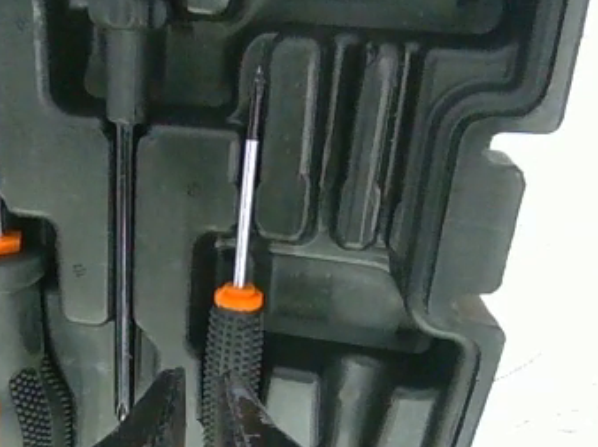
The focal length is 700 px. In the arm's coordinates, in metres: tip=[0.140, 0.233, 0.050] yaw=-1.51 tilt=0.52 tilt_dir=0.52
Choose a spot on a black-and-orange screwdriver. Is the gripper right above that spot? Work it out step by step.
Black-and-orange screwdriver: pixel (234, 347)
Spot straight below the gripper: (219, 348)
Error right in the picture: about 0.004 m
Error up in the picture: about 0.001 m
Picture right, in the arm's axes = (cos(yaw), sin(yaw)) = (cos(-1.51), sin(-1.51)) = (0.061, -0.998)
Picture up, in the arm's axes = (-sin(yaw), cos(yaw)) = (0.998, 0.061)
Move = error right * picture right + error up * picture up = 0.004 * (0.061, -0.998) + 0.001 * (0.998, 0.061) = (0.001, -0.004) m
Target = tip + move = (0.140, 0.233) + (0.001, -0.004) = (0.141, 0.229) m
Length of the move = sqrt(0.001^2 + (-0.004)^2) = 0.004 m
Lined up (within 0.02 m)? 0.004 < 0.02, so yes
